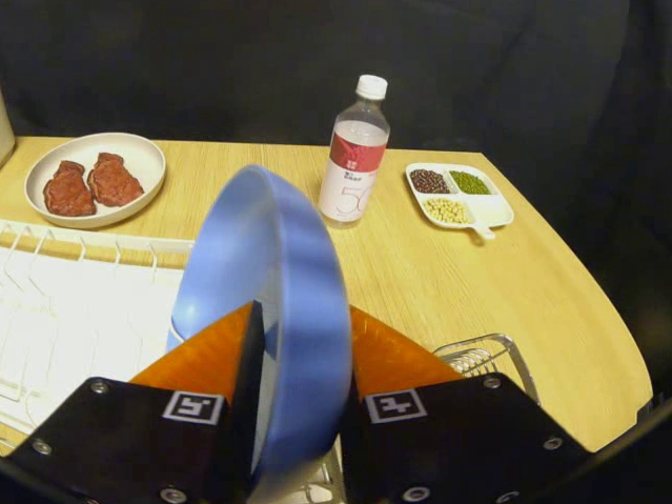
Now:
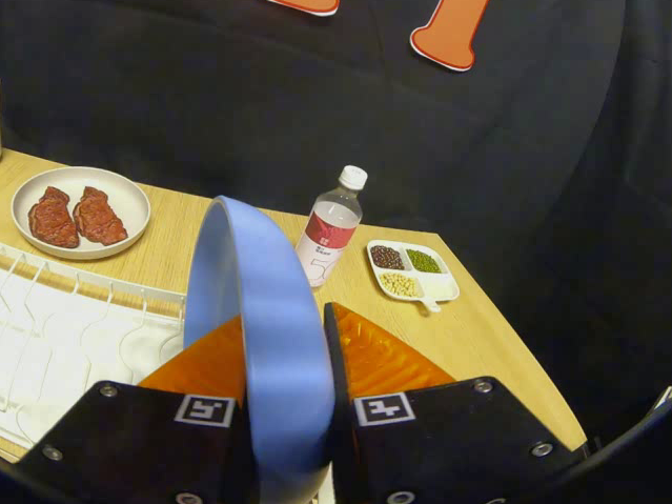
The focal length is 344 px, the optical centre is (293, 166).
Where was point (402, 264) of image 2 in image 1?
[446, 188]
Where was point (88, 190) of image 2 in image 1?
[102, 156]
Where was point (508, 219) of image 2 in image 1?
[553, 137]
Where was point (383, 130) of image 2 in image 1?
[401, 47]
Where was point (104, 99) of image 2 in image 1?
[107, 66]
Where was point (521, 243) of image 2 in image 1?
[570, 163]
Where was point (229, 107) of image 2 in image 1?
[235, 49]
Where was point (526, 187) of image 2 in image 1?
[566, 101]
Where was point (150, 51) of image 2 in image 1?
[142, 8]
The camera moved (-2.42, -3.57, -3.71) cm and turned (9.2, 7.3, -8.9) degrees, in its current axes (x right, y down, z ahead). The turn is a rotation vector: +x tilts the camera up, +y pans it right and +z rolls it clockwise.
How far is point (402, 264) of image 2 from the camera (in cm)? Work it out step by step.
In image 1: (446, 188)
Lens distortion: too large to triangulate
Depth by eye ≈ 50.0 cm
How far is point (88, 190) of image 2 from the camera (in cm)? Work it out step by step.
In image 1: (102, 156)
Lens distortion: too large to triangulate
Depth by eye ≈ 43.3 cm
